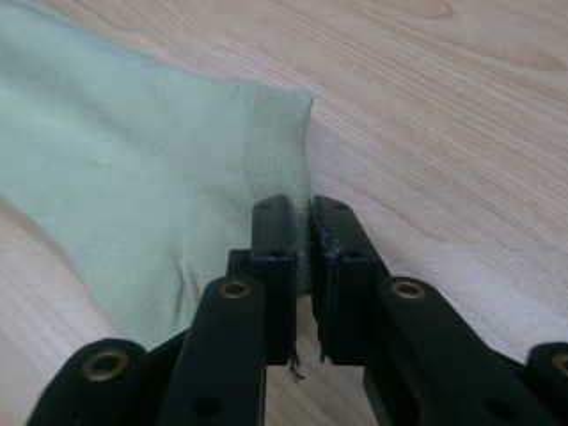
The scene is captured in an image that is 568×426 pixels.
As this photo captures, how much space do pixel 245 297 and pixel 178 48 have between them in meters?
0.13

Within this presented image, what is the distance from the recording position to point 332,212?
0.314 ft

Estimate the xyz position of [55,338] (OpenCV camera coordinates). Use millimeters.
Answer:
(-76, 42, 124)

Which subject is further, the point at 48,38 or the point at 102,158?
the point at 48,38

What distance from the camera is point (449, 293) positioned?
13.2 cm

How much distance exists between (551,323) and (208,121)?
129mm

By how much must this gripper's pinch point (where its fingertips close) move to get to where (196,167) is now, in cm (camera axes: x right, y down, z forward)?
(-2.9, -2.2, 0.5)

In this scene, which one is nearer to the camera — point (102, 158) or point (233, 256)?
point (233, 256)

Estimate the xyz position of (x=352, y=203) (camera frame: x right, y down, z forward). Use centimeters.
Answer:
(2.4, -0.4, 14.2)

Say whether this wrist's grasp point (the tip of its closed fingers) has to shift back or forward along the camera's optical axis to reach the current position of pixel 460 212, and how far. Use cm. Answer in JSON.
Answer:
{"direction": "forward", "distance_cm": 2.9}

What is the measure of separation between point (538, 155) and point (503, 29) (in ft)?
0.20

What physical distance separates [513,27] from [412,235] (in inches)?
4.24

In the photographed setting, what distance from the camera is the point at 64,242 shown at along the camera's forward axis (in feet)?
0.40

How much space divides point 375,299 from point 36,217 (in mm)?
114

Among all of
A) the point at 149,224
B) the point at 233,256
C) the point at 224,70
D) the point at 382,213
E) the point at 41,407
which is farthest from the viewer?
the point at 224,70

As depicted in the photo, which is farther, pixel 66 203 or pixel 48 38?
pixel 48 38

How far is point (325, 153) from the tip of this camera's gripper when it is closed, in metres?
0.05

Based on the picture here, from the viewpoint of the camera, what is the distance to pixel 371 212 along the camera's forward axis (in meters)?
0.14

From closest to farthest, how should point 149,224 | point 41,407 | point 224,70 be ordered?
point 41,407
point 149,224
point 224,70

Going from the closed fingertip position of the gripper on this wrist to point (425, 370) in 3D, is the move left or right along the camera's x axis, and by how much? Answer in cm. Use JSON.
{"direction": "right", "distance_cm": 1.8}

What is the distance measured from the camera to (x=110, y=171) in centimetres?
12.4

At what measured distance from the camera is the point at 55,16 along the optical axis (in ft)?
0.54

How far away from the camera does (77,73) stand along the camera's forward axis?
136 mm

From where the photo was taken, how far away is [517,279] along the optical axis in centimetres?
13.4

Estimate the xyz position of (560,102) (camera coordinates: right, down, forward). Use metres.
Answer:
(0.109, -0.044, 0.159)

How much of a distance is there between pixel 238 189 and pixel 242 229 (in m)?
0.01

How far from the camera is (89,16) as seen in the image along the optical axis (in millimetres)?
170
